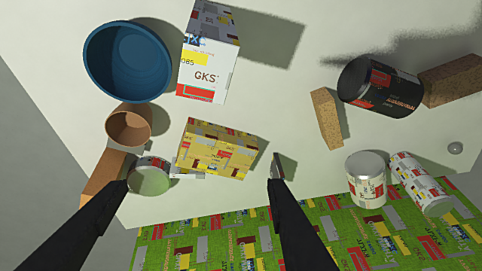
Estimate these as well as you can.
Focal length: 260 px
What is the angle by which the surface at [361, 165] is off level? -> 90 deg
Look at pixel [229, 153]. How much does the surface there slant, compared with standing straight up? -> 90 deg
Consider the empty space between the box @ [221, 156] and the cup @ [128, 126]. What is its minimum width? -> 5.2 cm
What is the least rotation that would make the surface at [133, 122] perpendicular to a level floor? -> 89 deg
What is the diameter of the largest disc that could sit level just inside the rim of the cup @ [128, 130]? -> 6.6 cm
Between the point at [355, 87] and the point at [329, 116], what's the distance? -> 6.3 cm
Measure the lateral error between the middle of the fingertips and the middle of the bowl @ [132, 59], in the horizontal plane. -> 11.4 cm
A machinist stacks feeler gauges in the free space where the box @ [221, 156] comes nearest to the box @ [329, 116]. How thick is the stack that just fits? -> 11.8 cm
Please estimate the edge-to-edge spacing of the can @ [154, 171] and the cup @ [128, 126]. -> 6.3 cm
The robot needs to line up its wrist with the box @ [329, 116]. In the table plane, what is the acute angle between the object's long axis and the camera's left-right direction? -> 68 deg
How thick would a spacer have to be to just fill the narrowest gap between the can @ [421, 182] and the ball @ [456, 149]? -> 7.2 cm
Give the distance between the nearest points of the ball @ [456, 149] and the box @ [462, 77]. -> 14.4 cm
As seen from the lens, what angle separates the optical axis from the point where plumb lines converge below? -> 37 deg
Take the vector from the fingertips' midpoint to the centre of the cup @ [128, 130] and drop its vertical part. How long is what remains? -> 19.9 cm
